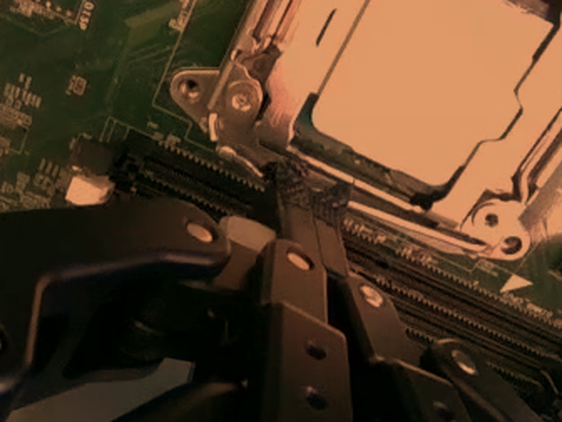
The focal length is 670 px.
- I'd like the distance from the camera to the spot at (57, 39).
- 15.9 centimetres
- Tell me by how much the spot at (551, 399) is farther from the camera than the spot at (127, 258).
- 9.2 centimetres
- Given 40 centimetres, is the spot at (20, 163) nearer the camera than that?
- Yes
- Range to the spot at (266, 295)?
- 10.3 centimetres
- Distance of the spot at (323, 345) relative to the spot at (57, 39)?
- 10.7 centimetres
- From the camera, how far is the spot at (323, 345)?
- 9.4 centimetres
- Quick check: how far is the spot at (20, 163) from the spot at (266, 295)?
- 9.9 centimetres
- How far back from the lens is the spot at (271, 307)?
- 9.9 centimetres
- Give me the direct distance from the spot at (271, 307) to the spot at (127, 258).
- 2.2 centimetres
